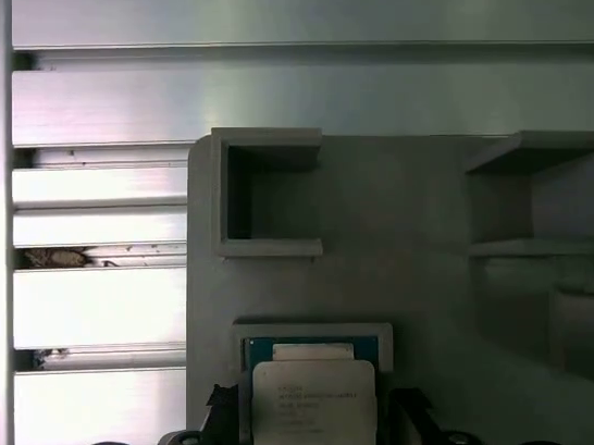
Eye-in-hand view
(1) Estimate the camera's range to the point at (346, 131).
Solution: 17.5 centimeters
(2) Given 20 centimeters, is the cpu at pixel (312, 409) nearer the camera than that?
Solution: yes
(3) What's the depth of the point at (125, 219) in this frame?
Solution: 17.0 centimeters
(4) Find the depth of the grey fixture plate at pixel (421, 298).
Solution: 16.6 centimeters
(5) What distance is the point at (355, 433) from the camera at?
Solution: 14.6 centimeters
